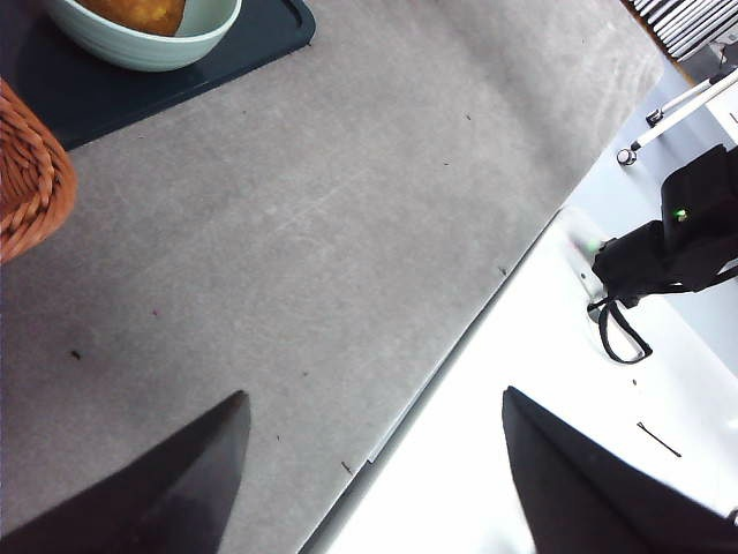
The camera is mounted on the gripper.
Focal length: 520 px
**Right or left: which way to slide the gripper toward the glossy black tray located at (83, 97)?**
left

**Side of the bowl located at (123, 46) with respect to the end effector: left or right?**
left

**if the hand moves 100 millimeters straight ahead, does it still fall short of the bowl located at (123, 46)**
yes

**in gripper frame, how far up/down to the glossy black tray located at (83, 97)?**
up by 62 millimeters

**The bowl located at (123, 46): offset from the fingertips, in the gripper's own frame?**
left by 144 millimeters / up by 89 millimeters / forward by 218 millimeters

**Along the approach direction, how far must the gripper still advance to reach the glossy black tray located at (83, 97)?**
around 225 millimeters

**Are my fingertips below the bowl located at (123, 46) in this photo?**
yes

